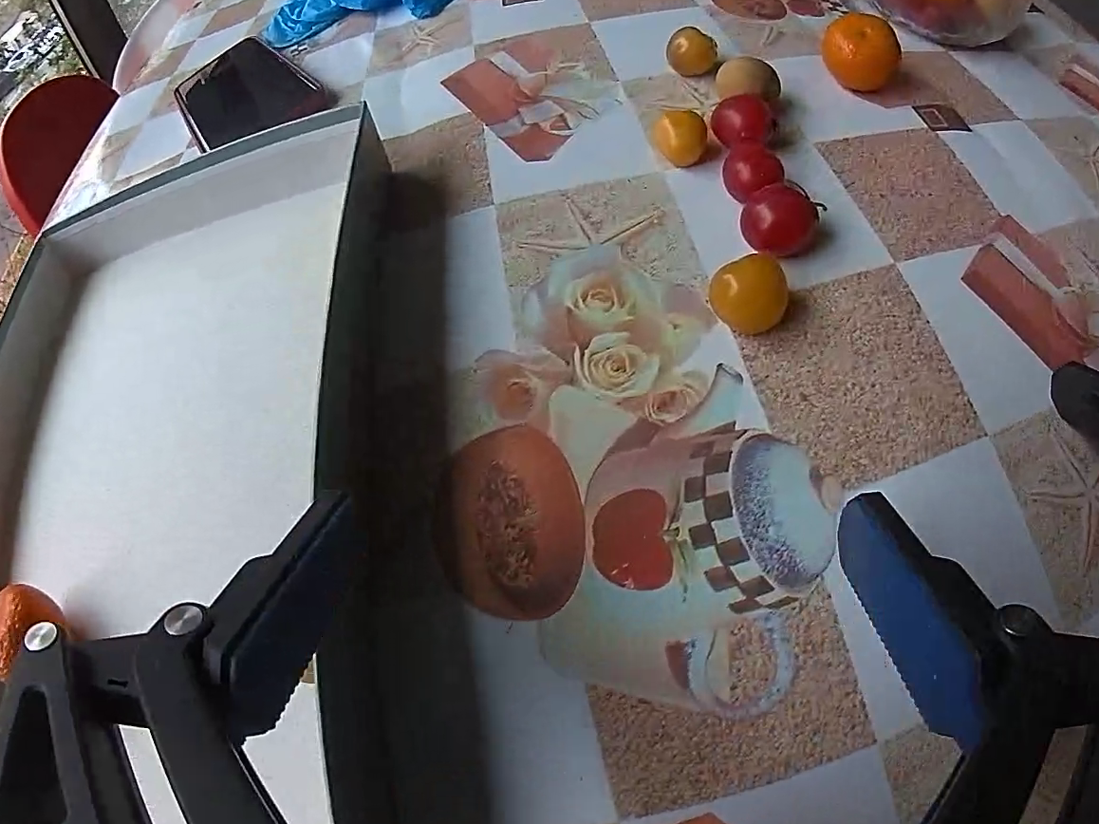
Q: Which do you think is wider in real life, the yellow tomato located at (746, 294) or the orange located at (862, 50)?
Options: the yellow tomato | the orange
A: the orange
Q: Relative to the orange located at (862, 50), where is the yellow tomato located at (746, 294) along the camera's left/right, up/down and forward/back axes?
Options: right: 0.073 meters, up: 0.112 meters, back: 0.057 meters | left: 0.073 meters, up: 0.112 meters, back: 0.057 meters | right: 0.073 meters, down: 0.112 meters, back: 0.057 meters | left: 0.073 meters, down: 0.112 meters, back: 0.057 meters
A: left: 0.073 meters, down: 0.112 meters, back: 0.057 meters
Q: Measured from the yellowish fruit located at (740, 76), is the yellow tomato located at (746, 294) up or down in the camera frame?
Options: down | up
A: down
